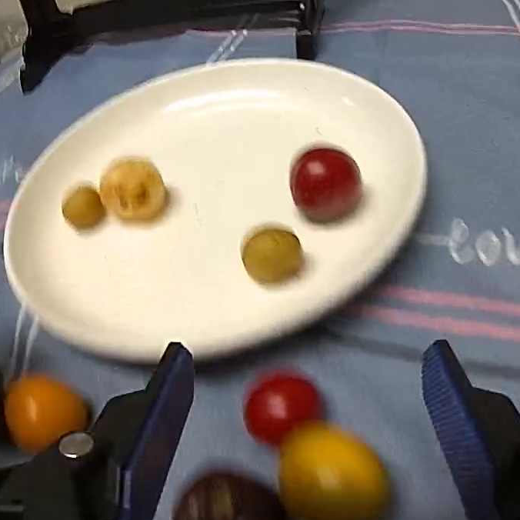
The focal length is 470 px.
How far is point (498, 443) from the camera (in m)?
0.075
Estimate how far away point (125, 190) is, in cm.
25.8
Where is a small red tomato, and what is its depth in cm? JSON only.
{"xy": [323, 175], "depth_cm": 23.9}
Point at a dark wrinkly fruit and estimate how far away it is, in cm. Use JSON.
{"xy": [229, 518], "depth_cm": 14.3}
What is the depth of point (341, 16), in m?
0.481
